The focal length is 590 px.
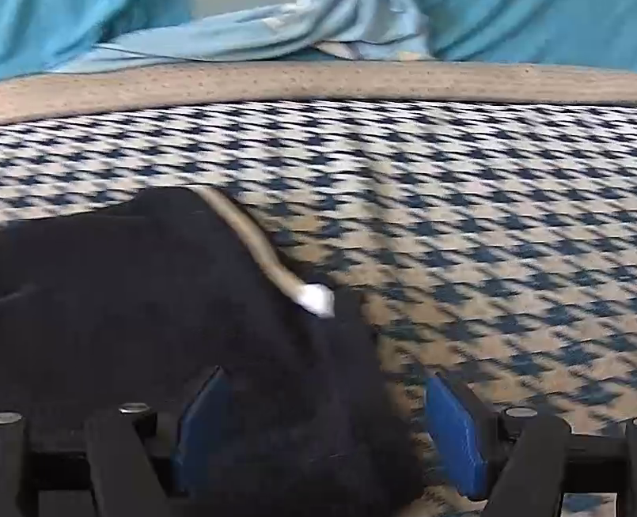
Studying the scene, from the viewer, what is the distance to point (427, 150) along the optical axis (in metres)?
0.359

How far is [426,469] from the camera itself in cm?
19.9

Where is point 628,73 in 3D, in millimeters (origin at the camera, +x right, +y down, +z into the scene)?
(277, -164, 456)

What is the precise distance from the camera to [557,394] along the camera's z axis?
0.227m

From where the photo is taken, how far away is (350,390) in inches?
8.15

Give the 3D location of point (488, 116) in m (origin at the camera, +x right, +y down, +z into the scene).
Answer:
(0.121, -0.100, 0.398)

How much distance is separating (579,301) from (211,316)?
17.1cm

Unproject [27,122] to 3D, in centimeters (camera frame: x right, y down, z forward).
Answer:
(-21.6, -9.9, 39.0)

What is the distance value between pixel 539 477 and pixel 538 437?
1.3 centimetres

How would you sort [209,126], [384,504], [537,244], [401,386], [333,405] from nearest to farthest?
[384,504], [333,405], [401,386], [537,244], [209,126]

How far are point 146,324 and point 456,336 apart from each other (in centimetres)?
13.0

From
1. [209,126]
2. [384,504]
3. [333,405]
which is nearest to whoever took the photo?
[384,504]

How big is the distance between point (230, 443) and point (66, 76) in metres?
0.326

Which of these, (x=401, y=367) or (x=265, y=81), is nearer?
(x=401, y=367)

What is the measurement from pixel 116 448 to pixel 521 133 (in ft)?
1.180

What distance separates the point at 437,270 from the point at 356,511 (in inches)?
5.25

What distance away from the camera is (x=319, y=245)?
286 millimetres

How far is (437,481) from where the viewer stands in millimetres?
196

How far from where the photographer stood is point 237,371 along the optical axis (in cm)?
20.7

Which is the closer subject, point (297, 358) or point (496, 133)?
point (297, 358)

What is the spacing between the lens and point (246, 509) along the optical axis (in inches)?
6.89

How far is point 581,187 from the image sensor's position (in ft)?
1.100

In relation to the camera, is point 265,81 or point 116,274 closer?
point 116,274
